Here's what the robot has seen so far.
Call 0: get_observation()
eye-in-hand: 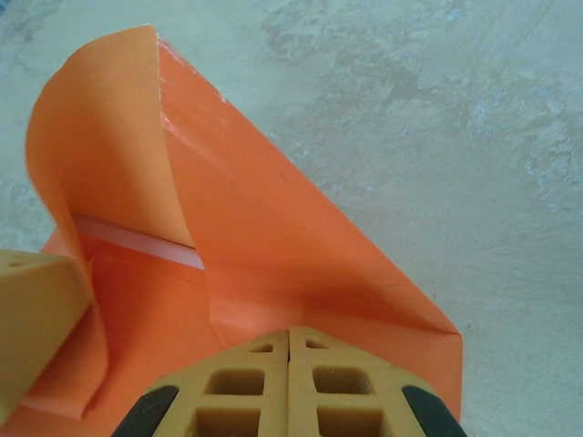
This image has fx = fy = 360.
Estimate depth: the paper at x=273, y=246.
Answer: I'd estimate 88 mm.
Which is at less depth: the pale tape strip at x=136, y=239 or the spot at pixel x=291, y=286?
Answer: The spot at pixel x=291, y=286 is nearer the lens.
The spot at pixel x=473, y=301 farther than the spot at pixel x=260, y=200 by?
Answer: The spot at pixel x=473, y=301 is farther by 138 mm.
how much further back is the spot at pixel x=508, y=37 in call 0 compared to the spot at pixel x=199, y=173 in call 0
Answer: The gap is 197 mm.
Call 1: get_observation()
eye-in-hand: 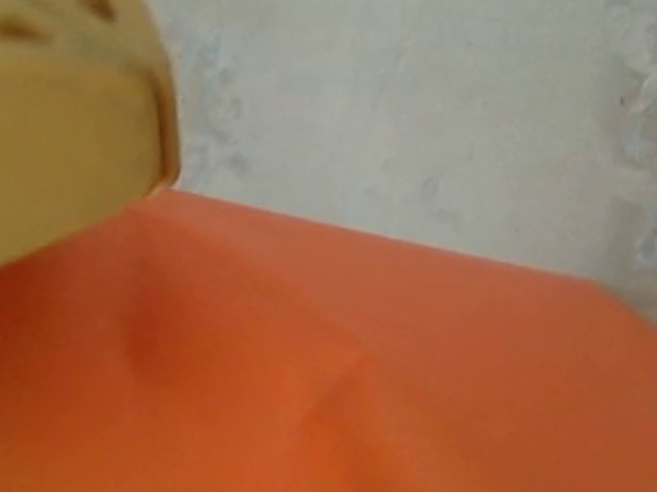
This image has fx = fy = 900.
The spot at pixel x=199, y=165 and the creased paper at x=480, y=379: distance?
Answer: Approximately 340 mm.
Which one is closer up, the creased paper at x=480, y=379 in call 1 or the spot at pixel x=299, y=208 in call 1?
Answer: the creased paper at x=480, y=379 in call 1
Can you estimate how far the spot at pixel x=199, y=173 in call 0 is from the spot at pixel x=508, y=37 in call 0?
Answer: That's roughly 302 mm.
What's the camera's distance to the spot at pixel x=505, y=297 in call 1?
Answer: Its depth is about 198 mm.
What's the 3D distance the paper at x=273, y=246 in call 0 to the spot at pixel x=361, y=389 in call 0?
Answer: It comes to 37 mm.
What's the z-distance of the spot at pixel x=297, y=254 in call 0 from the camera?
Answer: Roughly 87 mm from the viewpoint.
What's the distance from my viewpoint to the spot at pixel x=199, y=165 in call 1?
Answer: I'd estimate 468 mm.
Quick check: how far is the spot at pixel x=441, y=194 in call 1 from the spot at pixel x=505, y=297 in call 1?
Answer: Close to 128 mm.
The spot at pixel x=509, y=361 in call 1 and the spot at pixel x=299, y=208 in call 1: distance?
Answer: About 235 mm.
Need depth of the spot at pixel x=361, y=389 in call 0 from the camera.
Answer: Looks like 72 mm.
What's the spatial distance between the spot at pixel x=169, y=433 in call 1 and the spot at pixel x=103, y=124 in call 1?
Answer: Around 51 mm.
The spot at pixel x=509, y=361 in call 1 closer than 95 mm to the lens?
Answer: Nope
